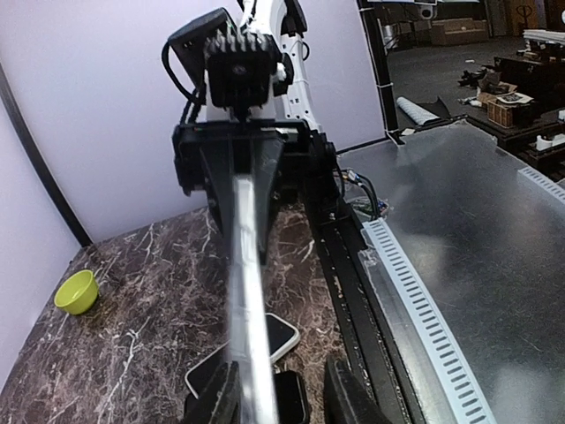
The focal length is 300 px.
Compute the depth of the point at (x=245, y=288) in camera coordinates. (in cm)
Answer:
Maybe 12.4 cm.
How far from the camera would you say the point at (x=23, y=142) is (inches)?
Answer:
Roughly 27.0 in.
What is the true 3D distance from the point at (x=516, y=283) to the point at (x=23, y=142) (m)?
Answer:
Just about 1.194 m.
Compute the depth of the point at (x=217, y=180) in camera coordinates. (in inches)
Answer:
Somewhere near 7.2 in.
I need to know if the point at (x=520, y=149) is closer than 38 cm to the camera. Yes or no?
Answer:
No
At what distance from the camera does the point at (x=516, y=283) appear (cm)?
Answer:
Its depth is about 30.5 cm.
